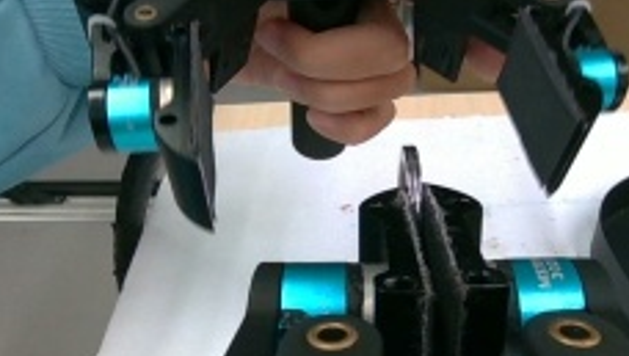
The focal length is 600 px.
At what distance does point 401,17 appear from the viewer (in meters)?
0.206

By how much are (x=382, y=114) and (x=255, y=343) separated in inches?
6.30

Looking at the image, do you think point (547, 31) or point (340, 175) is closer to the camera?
point (547, 31)

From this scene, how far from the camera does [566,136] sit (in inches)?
5.16

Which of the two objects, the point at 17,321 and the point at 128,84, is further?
the point at 17,321

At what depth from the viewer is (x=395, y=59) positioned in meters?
0.206

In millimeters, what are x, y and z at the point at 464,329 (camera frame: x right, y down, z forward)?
(21, 21, 80)

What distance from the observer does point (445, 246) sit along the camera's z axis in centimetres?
8.9

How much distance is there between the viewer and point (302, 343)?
68 mm

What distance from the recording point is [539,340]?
0.219ft

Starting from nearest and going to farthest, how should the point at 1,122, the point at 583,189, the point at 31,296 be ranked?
the point at 1,122
the point at 583,189
the point at 31,296

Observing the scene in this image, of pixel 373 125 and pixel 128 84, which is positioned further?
pixel 373 125

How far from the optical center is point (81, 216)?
5.299 ft

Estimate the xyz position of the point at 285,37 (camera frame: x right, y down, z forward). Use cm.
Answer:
(-0.9, -4.8, 21.0)

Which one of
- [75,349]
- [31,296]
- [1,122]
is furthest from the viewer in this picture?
[31,296]

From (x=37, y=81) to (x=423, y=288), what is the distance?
265 millimetres

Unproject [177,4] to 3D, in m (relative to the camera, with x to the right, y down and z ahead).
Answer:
(-0.031, -0.040, 0.144)

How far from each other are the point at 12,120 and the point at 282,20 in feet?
0.533

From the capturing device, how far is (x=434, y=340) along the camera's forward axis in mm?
87

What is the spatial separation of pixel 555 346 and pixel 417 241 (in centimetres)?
3.6

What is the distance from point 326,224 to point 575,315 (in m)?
0.357

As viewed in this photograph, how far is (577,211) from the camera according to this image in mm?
415
